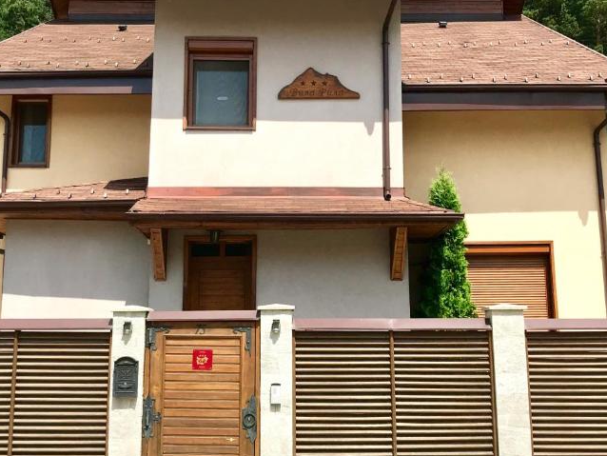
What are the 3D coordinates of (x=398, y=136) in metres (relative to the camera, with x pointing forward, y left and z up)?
(9.65, -1.34, 1.30)

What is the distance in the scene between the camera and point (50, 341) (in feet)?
21.7

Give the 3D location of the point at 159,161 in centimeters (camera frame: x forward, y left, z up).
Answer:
(939, 199, 92)

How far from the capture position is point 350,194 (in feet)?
31.1

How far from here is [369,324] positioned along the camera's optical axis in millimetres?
6696

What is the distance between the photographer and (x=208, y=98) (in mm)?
9699

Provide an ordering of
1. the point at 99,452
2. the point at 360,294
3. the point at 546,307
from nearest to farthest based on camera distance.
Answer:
the point at 99,452, the point at 360,294, the point at 546,307

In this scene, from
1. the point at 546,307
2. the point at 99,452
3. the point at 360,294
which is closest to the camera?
the point at 99,452

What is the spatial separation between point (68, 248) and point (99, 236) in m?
0.47

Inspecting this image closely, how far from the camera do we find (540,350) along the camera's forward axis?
22.3 ft

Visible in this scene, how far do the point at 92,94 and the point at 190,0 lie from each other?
2.56 meters

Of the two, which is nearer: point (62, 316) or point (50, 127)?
point (62, 316)

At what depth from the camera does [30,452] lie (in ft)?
21.2

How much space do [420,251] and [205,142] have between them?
357 cm

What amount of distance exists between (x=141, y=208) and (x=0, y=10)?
30733mm

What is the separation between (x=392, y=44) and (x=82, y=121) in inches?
212

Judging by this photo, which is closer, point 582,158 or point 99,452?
point 99,452

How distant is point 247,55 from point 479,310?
17.2 feet

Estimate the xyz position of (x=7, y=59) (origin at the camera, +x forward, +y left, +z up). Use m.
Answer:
(11.60, 5.11, 2.90)

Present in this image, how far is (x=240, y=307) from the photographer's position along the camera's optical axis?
9414 millimetres

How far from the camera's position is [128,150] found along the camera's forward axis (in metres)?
11.4

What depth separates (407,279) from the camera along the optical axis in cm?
931
